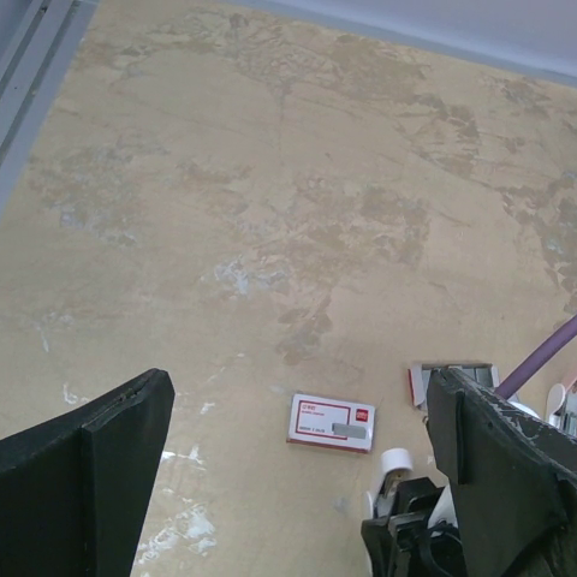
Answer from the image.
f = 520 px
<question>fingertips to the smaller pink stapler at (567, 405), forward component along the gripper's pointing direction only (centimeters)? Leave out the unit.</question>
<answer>15.2</answer>
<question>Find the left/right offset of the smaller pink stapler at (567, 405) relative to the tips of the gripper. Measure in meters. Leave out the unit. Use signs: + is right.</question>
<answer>0.215</answer>
